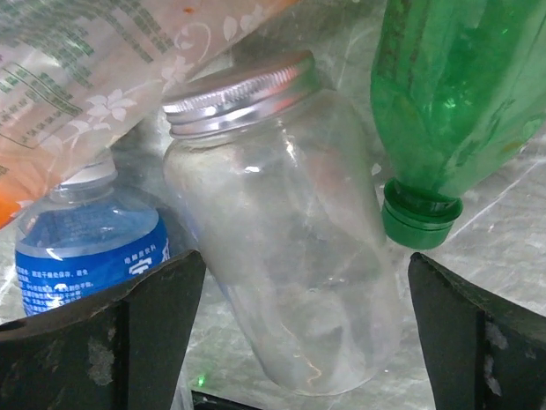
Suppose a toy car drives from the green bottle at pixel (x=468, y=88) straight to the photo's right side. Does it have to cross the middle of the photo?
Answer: no
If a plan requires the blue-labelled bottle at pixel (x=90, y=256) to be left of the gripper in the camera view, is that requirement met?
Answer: yes
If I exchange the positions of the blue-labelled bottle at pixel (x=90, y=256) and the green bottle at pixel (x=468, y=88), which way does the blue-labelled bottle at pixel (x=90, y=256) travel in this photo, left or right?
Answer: right
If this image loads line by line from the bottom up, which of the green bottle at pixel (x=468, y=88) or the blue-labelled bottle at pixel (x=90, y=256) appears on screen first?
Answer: the blue-labelled bottle
